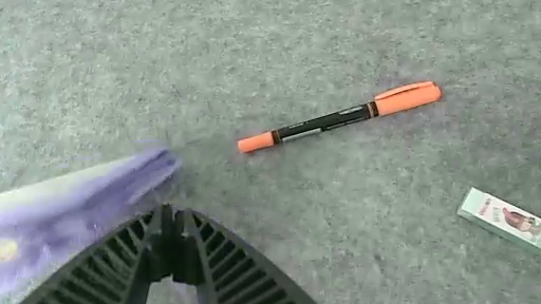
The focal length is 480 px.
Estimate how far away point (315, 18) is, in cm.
37.4
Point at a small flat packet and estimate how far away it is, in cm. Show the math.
Pixel: (499, 217)
Edges: (497, 233), (510, 204)
Apparent size = sqrt((510 - 497)**2 + (233 - 204)**2) = 32 px
True size ~ 1.9 cm
Distance = focal length * true size / apparent size = 480 * 1.9 / 32 = 28.5 cm
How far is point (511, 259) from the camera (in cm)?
28.3
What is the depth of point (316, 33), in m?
0.369
